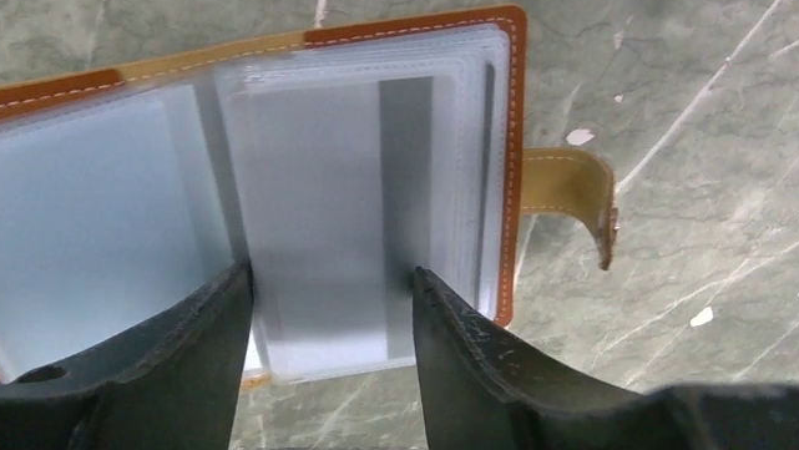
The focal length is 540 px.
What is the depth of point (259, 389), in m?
0.18
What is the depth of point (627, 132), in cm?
16.4
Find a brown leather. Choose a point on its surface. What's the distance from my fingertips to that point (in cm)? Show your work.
Where the fingertips would meet: at (330, 277), depth ≈ 14.9 cm
Brown leather: at (569, 178), depth ≈ 15.5 cm
Ahead = object depth - fingertip depth = 15.5 - 14.9 = 0.6 cm
Right of the fingertips ≈ 6.9 cm
Down from the fingertips ≈ -2.8 cm
Distance = √(ahead² + right² + down²) = √(0.6² + 6.9² + (-2.8)²) = 7.5 cm
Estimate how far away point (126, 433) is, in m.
0.07
